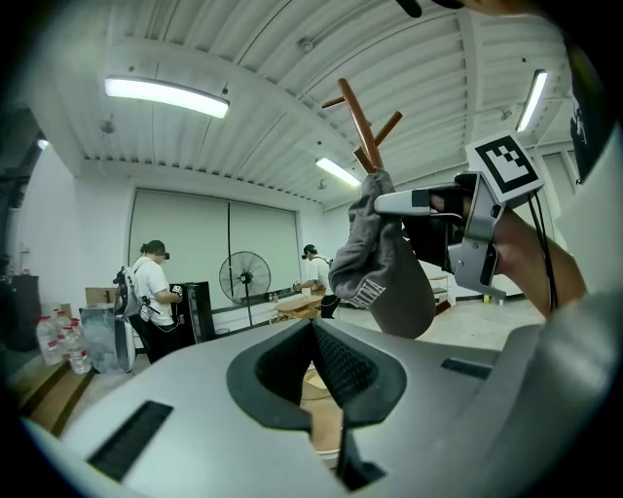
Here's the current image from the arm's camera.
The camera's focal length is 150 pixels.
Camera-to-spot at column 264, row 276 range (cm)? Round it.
approx. 273 cm

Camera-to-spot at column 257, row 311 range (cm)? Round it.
approx. 347 cm

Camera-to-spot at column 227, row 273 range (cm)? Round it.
approx. 268 cm

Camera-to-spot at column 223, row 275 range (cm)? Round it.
approx. 260 cm

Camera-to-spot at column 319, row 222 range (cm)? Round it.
approx. 547 cm

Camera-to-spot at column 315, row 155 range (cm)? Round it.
approx. 281 cm

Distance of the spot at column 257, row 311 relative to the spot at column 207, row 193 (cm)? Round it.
approx. 317 cm

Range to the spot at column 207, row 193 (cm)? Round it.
approx. 289 cm

